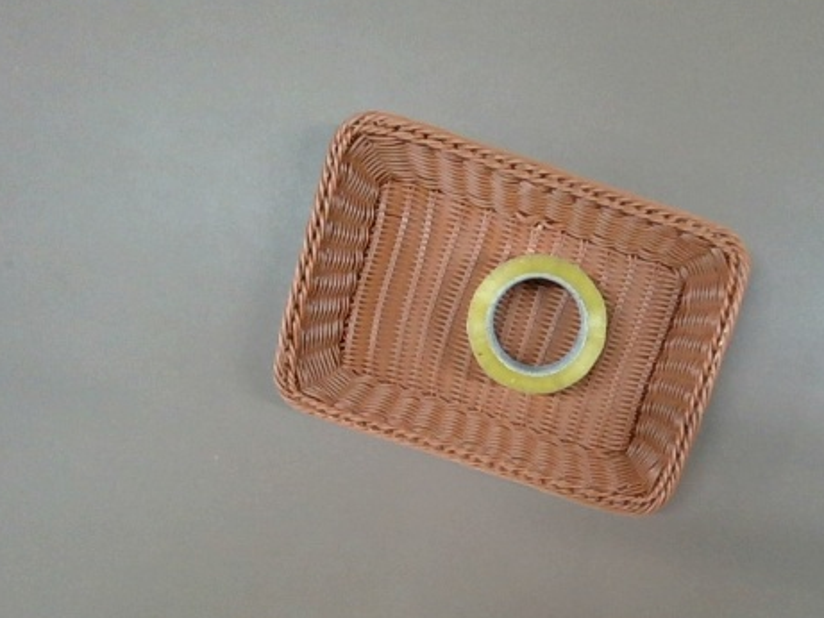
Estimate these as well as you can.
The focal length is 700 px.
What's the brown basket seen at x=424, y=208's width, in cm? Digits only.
24.3

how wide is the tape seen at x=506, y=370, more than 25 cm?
No.

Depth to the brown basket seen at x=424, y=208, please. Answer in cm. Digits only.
59.5

